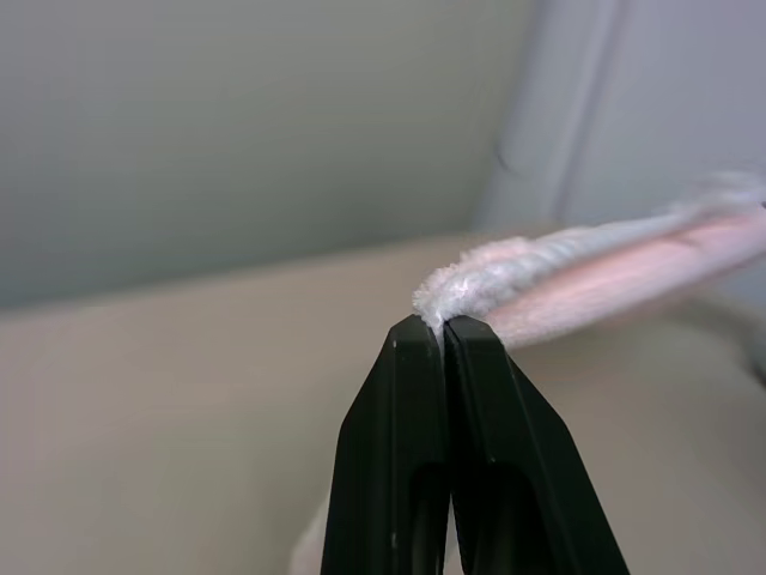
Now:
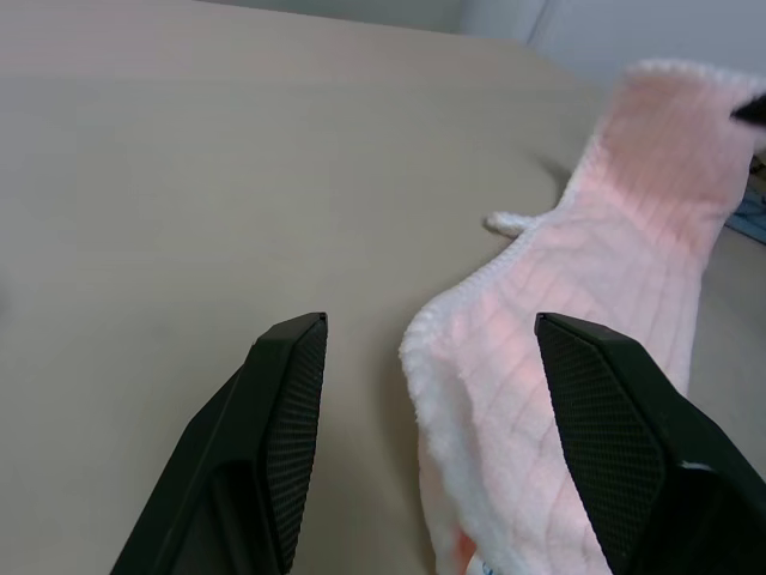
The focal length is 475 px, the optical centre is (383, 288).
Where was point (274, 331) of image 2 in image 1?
on the gripper
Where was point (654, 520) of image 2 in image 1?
on the gripper
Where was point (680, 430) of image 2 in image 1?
on the gripper
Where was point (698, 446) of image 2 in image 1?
on the gripper
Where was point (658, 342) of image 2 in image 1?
out of view
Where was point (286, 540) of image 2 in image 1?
on the gripper
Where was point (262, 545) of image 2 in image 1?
on the gripper
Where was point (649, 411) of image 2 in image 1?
on the gripper
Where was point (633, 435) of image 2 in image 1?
on the gripper
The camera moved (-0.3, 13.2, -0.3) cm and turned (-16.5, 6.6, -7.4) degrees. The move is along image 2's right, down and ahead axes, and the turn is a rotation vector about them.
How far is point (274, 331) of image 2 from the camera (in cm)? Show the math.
In image 1: it moves with the camera, so can't triangulate
Depth by eye: about 8.4 cm
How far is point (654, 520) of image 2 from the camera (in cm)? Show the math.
In image 1: it moves with the camera, so can't triangulate
Depth by eye: about 6.2 cm
